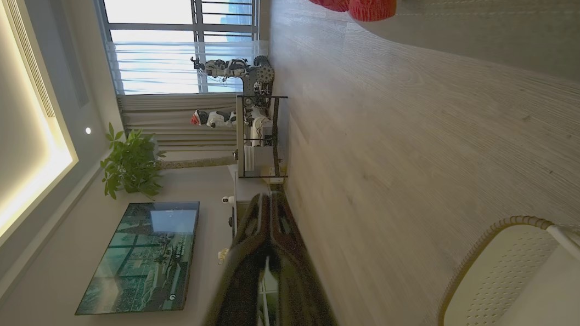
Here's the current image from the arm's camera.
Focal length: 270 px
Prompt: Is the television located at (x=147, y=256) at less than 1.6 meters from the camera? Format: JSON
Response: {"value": false}

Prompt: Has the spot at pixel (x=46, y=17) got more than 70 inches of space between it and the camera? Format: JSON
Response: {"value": true}

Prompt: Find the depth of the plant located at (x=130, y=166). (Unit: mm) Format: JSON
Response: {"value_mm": 3229}

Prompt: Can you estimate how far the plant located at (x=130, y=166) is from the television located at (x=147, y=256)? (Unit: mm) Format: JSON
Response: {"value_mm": 1343}

